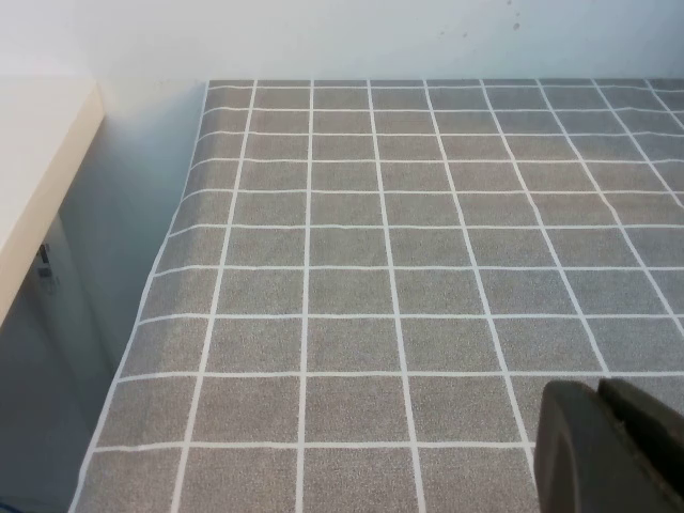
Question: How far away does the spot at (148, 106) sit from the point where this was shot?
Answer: Approximately 62.2 centimetres.

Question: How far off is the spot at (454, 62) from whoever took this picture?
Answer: The spot at (454, 62) sits about 60.8 centimetres away.

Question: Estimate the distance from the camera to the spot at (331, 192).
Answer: 46.2 centimetres or so.

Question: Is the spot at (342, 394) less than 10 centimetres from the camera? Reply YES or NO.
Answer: NO

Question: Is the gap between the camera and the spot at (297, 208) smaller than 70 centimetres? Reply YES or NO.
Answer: YES

